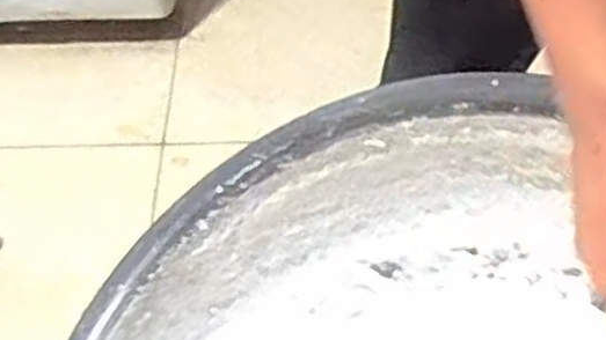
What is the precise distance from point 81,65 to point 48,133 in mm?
123

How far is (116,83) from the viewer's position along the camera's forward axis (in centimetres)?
123.8

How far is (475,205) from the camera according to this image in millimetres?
799

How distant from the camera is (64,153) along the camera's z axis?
3.816 feet

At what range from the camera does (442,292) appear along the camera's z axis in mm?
847

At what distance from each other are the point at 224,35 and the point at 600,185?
924 mm

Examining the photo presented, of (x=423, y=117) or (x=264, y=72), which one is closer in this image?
(x=423, y=117)

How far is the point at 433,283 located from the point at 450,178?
0.374 feet

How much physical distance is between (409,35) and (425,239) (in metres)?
0.189

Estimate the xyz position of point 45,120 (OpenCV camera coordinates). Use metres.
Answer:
(-0.328, -0.062, 1.198)

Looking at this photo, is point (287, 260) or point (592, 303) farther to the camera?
point (287, 260)

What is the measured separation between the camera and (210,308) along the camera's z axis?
2.789 ft

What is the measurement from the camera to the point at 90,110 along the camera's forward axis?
1206 mm

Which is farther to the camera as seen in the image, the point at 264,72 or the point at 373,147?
the point at 264,72

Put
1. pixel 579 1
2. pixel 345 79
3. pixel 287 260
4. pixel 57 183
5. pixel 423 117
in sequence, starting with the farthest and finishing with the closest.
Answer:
pixel 345 79, pixel 57 183, pixel 287 260, pixel 423 117, pixel 579 1

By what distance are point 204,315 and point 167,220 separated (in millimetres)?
99

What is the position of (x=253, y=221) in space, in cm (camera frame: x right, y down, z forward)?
(-4.4, 4.6, 82.1)

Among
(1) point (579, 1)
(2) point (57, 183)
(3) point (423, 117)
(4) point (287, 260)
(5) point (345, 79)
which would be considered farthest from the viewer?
(5) point (345, 79)

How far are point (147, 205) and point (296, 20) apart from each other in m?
0.359

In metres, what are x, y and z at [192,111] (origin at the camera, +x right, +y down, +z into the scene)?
(-0.141, -0.075, 1.204)

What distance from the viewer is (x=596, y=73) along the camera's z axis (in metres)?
0.399

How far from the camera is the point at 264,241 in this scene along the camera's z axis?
83.6 cm

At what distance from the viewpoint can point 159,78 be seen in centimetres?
123.6
